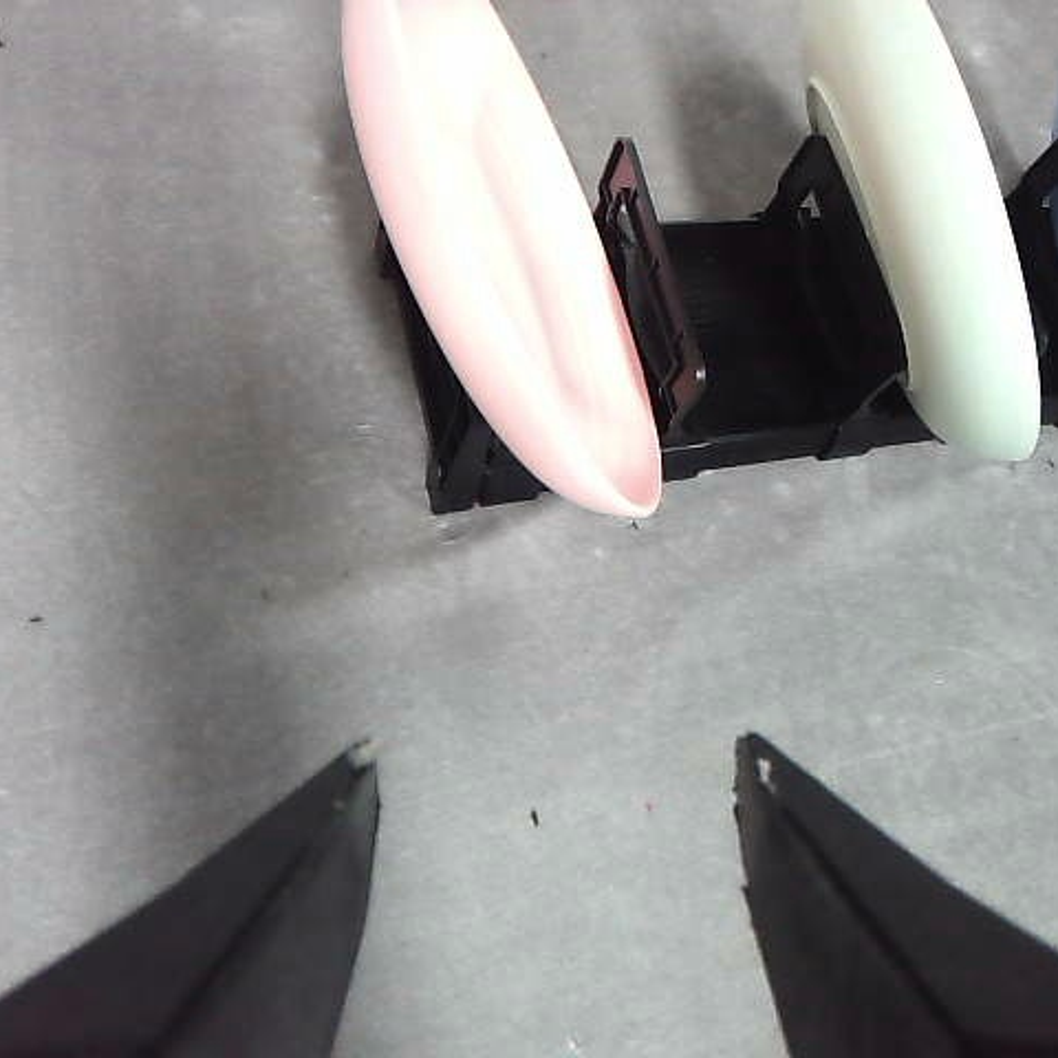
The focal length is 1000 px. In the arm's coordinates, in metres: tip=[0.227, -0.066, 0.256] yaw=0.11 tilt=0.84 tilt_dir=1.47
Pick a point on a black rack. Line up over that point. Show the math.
Black rack: pixel (765, 325)
Spot straight below the gripper: (397, 933)
Error right in the picture ≈ 0.142 m
Error up in the picture ≈ 0.250 m
Picture right, in the arm's axes = (cos(yaw), sin(yaw)) = (cos(0.11), sin(0.11)) = (0.994, 0.110)
Picture up, in the arm's axes = (-sin(yaw), cos(yaw)) = (-0.110, 0.994)
Move = error right × picture right + error up × picture up = 0.142 × (0.994, 0.110) + 0.250 × (-0.110, 0.994) = (0.114, 0.264) m
New position = tip + move = (0.227, -0.066) + (0.114, 0.264) = (0.341, 0.198) m
Length of the move = √(0.114² + 0.264²) = 0.288 m
Lined up already (within 0.02 m)? 0.288 ≥ 0.02, so no
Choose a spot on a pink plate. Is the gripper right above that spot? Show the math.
Pink plate: pixel (437, 126)
Spot straight below the gripper: (397, 933)
Error right in the picture ≈ -0.017 m, ignoring height (the point only appears right of the landing spot because of the viewpoint)
Error up in the picture ≈ 0.167 m
Picture right, in the arm's axes = (cos(yaw), sin(yaw)) = (cos(0.11), sin(0.11)) = (0.994, 0.110)
Picture up, in the arm's axes = (-sin(yaw), cos(yaw)) = (-0.110, 0.994)
Move = error right × picture right + error up × picture up = -0.017 × (0.994, 0.110) + 0.167 × (-0.110, 0.994) = (-0.035, 0.164) m
New position = tip + move = (0.227, -0.066) + (-0.035, 0.164) = (0.192, 0.098) m
Length of the move = √((-0.035)² + 0.164²) = 0.168 m
Lined up (within 0.02 m)? 0.168 ≥ 0.02, so no
